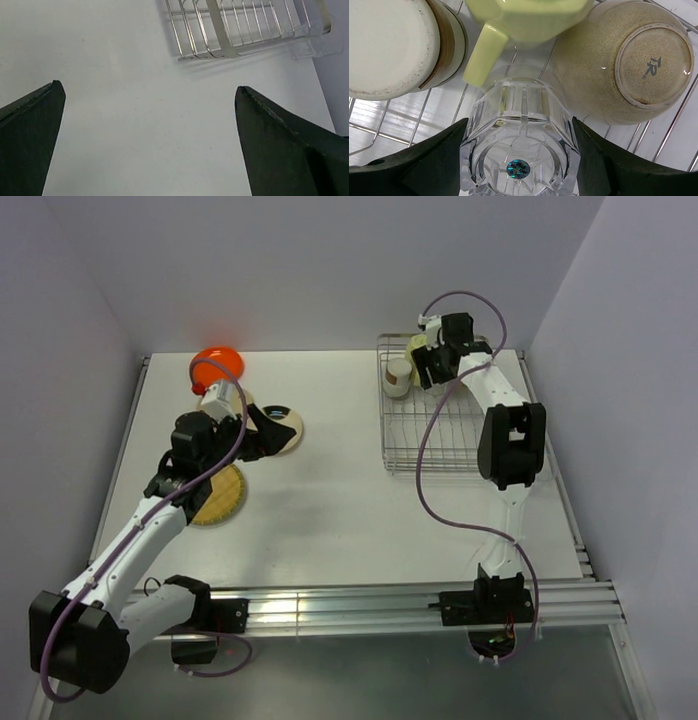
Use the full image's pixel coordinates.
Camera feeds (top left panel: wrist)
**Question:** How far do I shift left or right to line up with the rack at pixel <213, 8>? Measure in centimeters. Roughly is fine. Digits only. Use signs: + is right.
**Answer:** 6

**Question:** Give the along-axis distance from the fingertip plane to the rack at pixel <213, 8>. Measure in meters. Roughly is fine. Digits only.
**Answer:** 0.20

